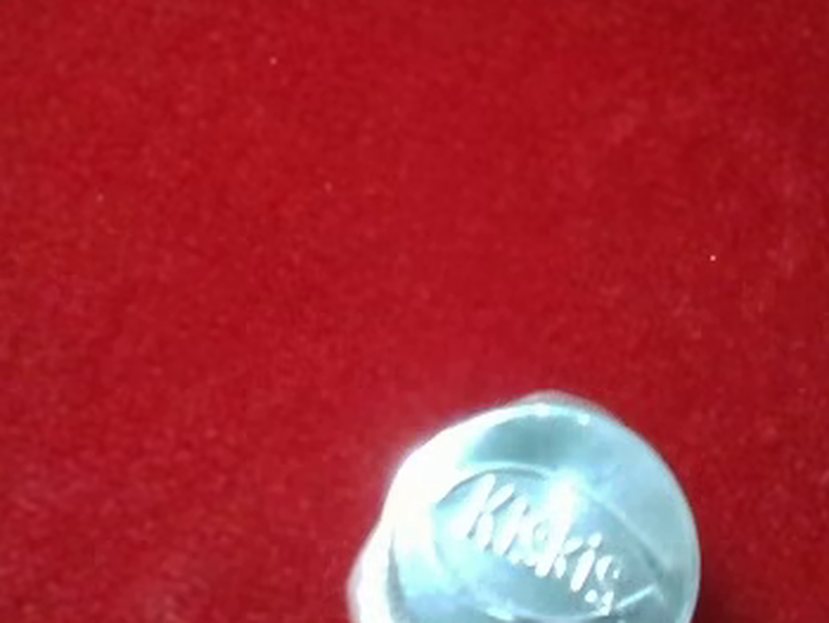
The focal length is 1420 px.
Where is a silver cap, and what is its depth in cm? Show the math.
Pixel: (543, 564)
Opposite edges: (392, 615), (691, 515)
Size in pixels = √((691 − 392)² + (615 − 515)²) = 315 px
Actual size ≈ 3.0 cm
Distance = focal length × actual size ÷ size in pixels = 1420 × 3.0 ÷ 315 = 13.5 cm
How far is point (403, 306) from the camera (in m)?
0.230
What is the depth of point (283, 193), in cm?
23.6
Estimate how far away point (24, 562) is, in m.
0.219
